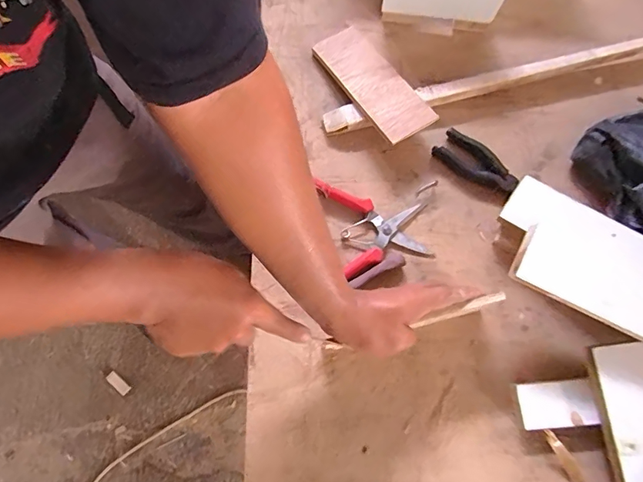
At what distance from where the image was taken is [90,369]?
3.819ft

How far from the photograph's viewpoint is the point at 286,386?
1.706 ft

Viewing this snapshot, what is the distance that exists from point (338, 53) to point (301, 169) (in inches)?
12.71

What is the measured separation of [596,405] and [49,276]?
551 millimetres

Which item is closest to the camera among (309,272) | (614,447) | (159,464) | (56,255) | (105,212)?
(56,255)

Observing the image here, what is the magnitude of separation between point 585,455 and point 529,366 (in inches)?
4.09

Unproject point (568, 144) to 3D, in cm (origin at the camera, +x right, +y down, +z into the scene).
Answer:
(31.6, -12.5, 60.1)

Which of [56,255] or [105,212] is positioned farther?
[105,212]

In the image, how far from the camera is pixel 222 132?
1.024ft

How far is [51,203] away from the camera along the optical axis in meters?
0.688

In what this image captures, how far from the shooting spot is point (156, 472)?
1110 mm

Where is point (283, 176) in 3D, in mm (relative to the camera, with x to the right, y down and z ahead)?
(-31, -51, 351)

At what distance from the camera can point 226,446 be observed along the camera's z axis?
3.739 feet

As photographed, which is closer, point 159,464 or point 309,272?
point 309,272

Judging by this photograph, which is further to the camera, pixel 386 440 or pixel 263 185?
pixel 386 440

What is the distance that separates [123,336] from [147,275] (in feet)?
3.126

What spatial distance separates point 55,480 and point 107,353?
33.7 centimetres

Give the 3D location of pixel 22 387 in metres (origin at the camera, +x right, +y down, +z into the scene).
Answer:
(-0.822, 0.403, 1.145)

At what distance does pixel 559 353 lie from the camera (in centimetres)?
52.8

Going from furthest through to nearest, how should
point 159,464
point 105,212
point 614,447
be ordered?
point 159,464
point 105,212
point 614,447

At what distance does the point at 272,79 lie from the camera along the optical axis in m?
0.321

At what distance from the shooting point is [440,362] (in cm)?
52.8

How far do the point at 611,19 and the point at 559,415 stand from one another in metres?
0.539
